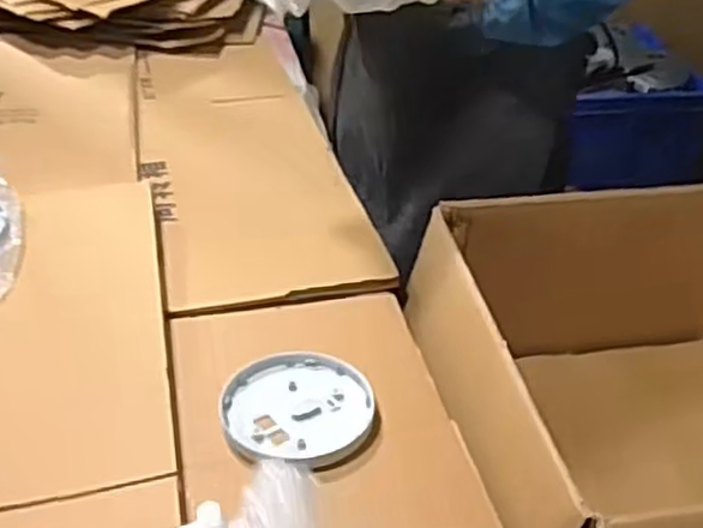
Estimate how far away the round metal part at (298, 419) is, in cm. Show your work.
Edge pixels: (219, 411), (378, 411)
Physical span ≈ 14.8 cm
Apparent span = 378 − 219 = 159 px
Focal length ≈ 830 px
Distance from the camera = focal length × physical span / apparent span = 830 × 14.8 / 159 = 77.3 cm
